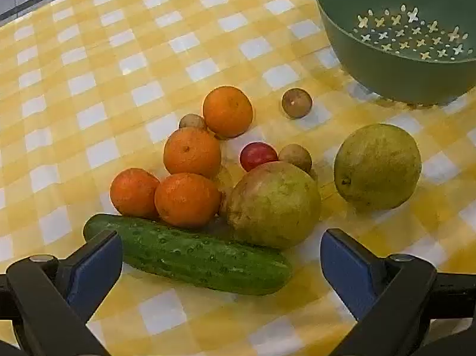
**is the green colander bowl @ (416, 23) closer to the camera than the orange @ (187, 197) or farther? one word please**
Farther

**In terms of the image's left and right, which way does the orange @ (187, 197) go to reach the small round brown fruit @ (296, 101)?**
Right

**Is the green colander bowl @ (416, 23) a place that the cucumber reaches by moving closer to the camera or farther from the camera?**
Farther

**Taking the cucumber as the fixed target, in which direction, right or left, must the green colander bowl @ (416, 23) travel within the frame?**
Left

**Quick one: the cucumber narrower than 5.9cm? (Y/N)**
Y

